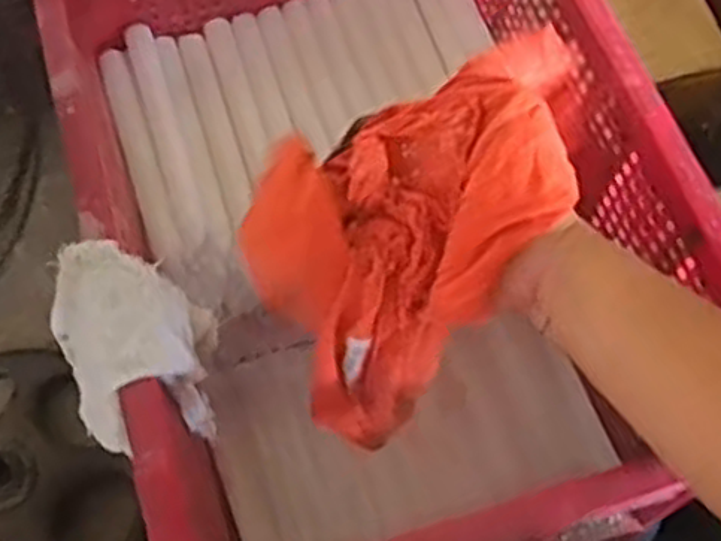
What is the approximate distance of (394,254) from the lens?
502 millimetres

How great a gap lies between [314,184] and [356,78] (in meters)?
0.288

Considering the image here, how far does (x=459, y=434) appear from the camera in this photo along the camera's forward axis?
2.582 feet

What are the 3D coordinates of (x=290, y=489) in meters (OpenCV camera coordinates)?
(-0.057, 0.178, 0.773)

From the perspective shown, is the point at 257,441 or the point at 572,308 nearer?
the point at 572,308

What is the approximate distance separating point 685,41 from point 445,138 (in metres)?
0.850

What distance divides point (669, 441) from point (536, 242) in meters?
0.112

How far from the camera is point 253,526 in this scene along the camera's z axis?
76.3 cm

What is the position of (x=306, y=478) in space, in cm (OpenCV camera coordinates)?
(-4.4, 17.0, 77.6)

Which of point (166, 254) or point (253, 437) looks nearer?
point (166, 254)

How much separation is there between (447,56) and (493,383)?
0.275 meters

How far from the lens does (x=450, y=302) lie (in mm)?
474

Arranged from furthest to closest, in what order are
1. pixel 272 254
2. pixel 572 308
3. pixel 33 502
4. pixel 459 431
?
pixel 33 502
pixel 459 431
pixel 272 254
pixel 572 308

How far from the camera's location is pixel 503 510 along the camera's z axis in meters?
0.483

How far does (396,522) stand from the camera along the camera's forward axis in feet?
2.487

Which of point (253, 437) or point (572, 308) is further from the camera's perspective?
point (253, 437)

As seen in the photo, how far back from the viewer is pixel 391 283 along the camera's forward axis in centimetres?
50.0

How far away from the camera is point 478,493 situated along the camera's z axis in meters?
0.754

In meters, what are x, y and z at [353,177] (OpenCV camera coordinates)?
(-0.004, -0.050, 0.513)

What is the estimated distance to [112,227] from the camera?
0.573m

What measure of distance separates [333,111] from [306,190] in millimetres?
262

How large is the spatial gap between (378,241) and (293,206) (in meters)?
0.053

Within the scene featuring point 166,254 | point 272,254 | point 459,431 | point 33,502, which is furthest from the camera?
point 33,502
